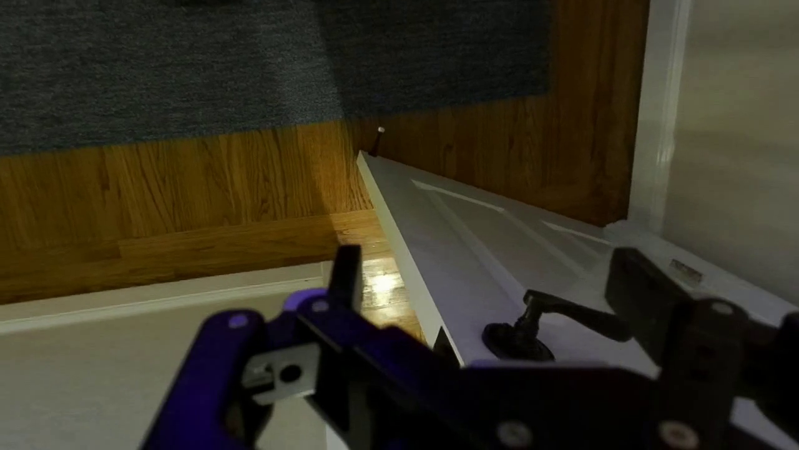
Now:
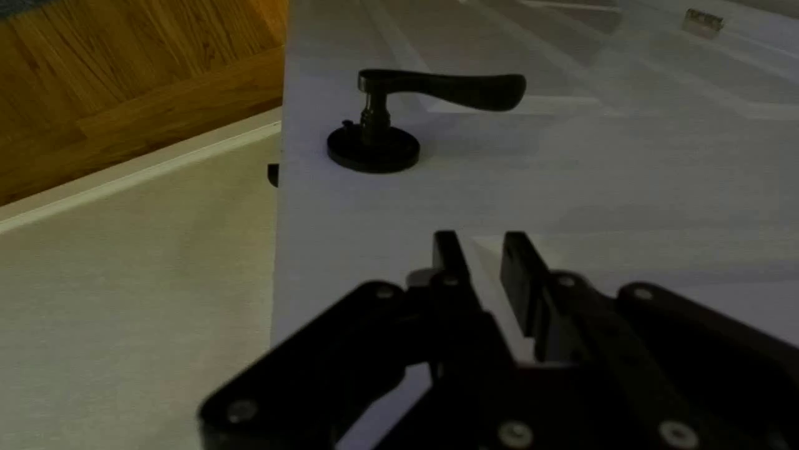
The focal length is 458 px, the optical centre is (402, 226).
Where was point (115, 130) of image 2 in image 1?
[151, 255]
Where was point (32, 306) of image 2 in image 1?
[27, 427]
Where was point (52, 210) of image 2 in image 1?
[61, 320]
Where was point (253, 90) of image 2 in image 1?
[291, 245]
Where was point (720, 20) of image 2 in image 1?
[700, 275]
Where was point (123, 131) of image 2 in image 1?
[158, 257]
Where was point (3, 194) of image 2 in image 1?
[11, 292]
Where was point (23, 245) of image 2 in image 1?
[23, 354]
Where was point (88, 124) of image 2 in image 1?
[128, 244]
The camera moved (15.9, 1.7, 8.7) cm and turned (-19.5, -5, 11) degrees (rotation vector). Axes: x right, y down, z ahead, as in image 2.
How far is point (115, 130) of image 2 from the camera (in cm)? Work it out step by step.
In image 1: (151, 255)
Lens distortion: small
Corrected for the turn = (151, 255) rotated by (19.5, 5, -11) degrees = (192, 143)
Parallax in x = 192 − 115 = 77 px
Pixels from centre = 192 − 402 = -210 px
Depth = (focal length × move right − pixels from centre × move ahead) / parallax = (458 × 15.9 − (-210) × 8.7) / 77 = (7282.2 − (-1827)) / 77 = 9109.2 / 77 = 118.3 cm
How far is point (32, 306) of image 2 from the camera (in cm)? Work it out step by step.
In image 1: (27, 427)
Lens distortion: small
Corrected for the turn = (27, 427) rotated by (19.5, 5, -11) degrees = (145, 307)
Parallax in x = 145 − 32 = 113 px
Pixels from centre = 145 − 402 = -257 px
Depth = (focal length × move right − pixels from centre × move ahead) / parallax = (458 × 15.9 − (-257) × 8.7) / 113 = (7282.2 − (-2235.9)) / 113 = 9518.1 / 113 = 84.2 cm
